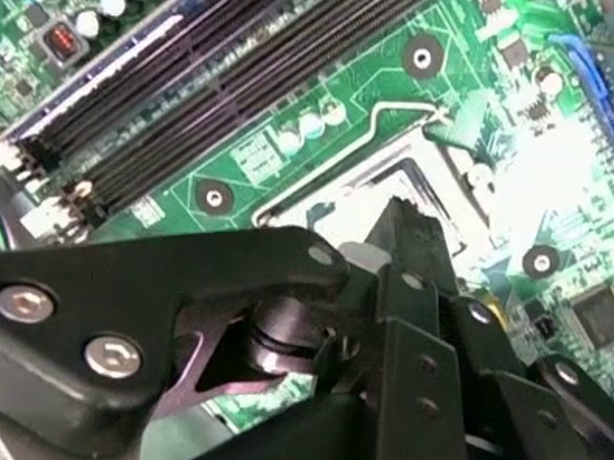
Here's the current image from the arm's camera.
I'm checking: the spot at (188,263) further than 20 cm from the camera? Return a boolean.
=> False
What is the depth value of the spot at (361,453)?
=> 7.5 cm, roughly.
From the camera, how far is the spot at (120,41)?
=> Somewhere near 15.9 cm.
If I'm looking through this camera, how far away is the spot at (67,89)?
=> Approximately 16.8 cm.
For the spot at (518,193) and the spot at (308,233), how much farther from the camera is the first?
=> Roughly 6.7 cm.
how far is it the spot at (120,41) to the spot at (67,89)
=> Looks like 2.1 cm.
